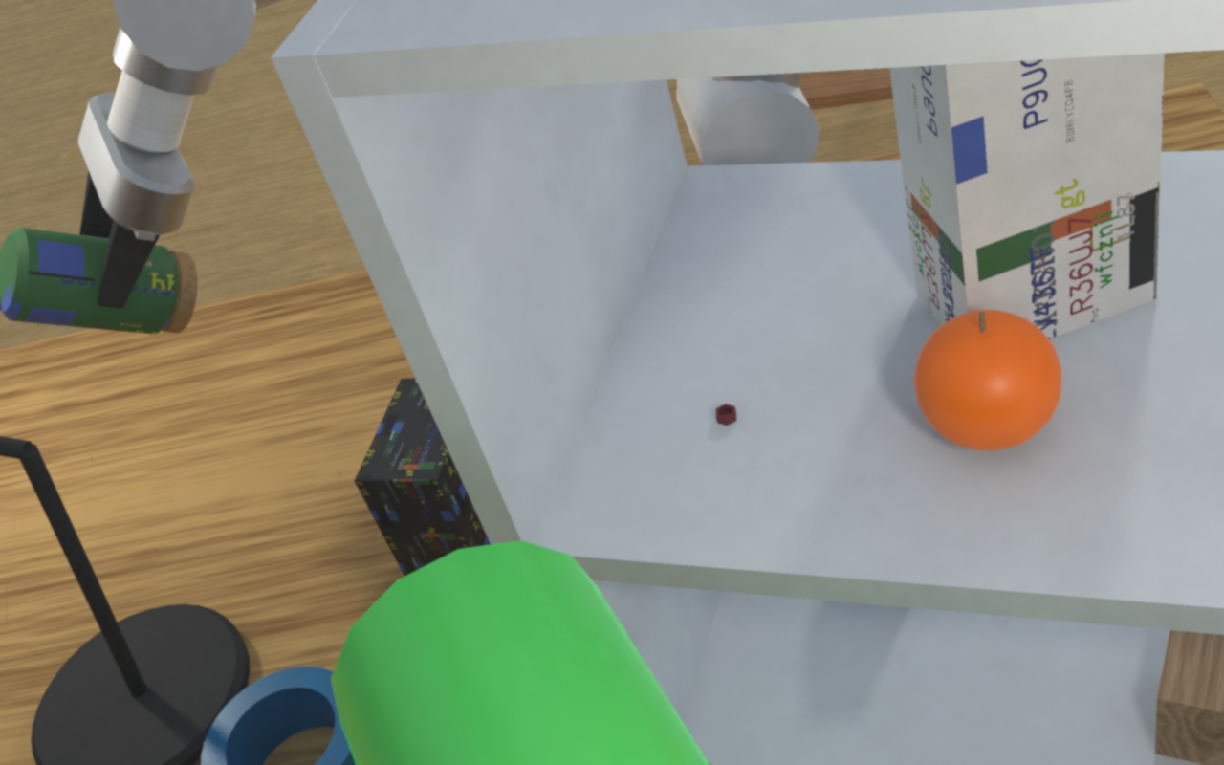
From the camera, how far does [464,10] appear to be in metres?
0.48

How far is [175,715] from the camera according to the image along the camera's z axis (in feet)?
3.25

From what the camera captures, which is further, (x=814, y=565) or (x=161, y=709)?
(x=161, y=709)

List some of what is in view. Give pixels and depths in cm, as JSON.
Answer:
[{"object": "nut", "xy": [726, 410], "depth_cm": 69.1}]

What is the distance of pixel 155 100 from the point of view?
96.3 cm

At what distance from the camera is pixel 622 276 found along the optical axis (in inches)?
30.08

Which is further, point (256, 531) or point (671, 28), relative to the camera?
point (256, 531)

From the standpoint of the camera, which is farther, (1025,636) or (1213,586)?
(1025,636)

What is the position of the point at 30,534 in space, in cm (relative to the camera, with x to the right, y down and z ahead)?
(-50.2, 13.1, 120.3)

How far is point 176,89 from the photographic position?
0.95 m

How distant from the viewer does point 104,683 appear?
3.378 feet

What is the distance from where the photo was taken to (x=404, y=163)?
541 mm

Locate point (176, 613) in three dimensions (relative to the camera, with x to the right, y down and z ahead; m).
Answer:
(-0.333, 0.176, 1.065)

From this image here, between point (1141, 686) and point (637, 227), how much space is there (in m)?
0.41

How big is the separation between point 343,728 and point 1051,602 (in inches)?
11.41

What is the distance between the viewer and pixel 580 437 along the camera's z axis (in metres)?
0.71

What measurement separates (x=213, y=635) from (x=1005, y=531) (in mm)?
652

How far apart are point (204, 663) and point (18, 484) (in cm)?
35.4
